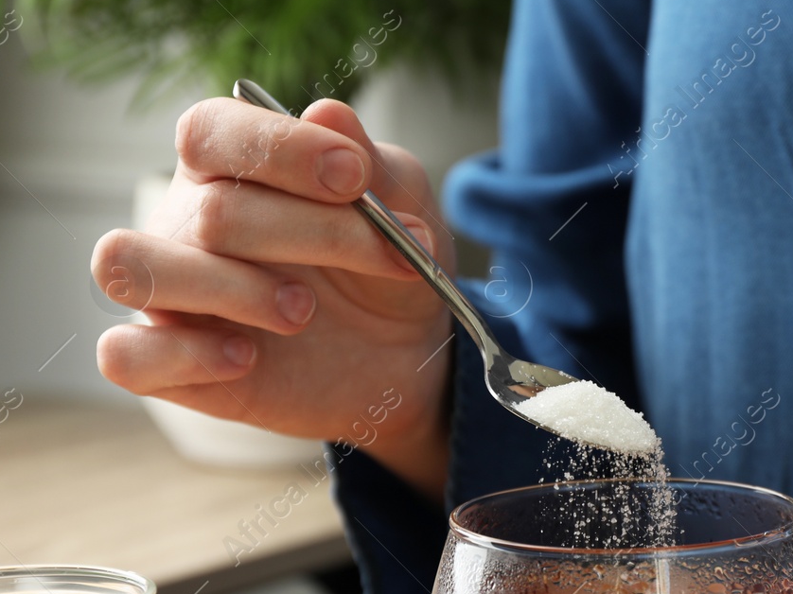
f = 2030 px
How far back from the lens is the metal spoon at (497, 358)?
565 millimetres from the camera.
